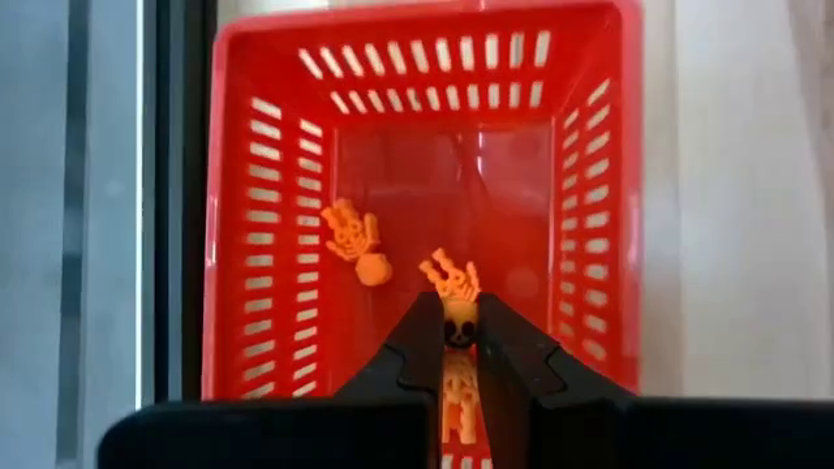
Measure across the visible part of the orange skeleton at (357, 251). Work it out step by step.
Actual size ≈ 3.3 cm
Opposite edges: (341, 200), (368, 286)
Size in the image = sqrt((368 - 341)^2 + (286 - 200)^2) = 90 px
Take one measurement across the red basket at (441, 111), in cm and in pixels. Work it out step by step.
Actual size ≈ 11.2 cm
Opposite edges: (209, 199), (639, 199)
Size in the image = 639 - 209 = 430 px
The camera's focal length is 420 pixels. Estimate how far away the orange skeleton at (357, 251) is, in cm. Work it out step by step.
Distance from the camera = focal length * actual size / size in the image = 420 * 3.3 / 90 = 15.4 cm
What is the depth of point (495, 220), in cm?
15.6
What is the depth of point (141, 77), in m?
0.184
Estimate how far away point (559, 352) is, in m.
0.072
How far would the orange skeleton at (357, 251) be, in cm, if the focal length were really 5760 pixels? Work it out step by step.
Distance from the camera = focal length * actual size / size in the image = 5760 * 3.3 / 90 = 211.2 cm
